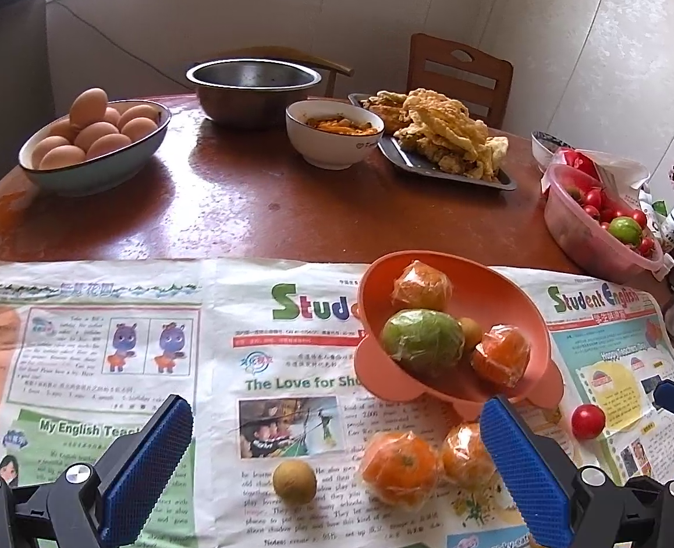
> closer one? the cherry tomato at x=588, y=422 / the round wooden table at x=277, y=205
cherry tomato
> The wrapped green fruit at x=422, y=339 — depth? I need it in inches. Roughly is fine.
8
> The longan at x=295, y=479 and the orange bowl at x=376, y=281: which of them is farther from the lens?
orange bowl
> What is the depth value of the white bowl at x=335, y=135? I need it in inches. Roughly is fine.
14
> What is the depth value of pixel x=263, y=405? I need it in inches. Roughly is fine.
8
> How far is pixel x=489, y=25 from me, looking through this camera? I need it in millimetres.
1065
